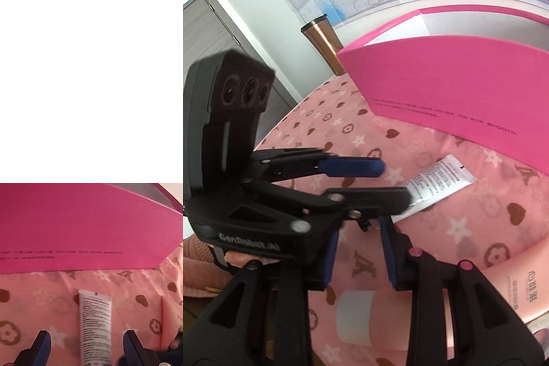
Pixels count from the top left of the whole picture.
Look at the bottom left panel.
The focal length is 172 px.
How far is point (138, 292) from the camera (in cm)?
21.0
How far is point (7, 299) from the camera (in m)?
0.140
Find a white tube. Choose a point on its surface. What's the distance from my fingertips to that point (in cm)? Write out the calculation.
Where the fingertips would meet: at (87, 334), depth ≈ 13.1 cm
White tube: at (95, 337), depth ≈ 13.6 cm
Forward = object depth − fingertip depth = 13.6 − 13.1 = 0.5 cm
Right of the fingertips ≈ 0.7 cm
Down from the fingertips ≈ 0.4 cm
Total distance = √(forward² + right² + down²) = √(0.5² + 0.7² + 0.4²) = 0.9 cm
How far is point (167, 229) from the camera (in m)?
0.177
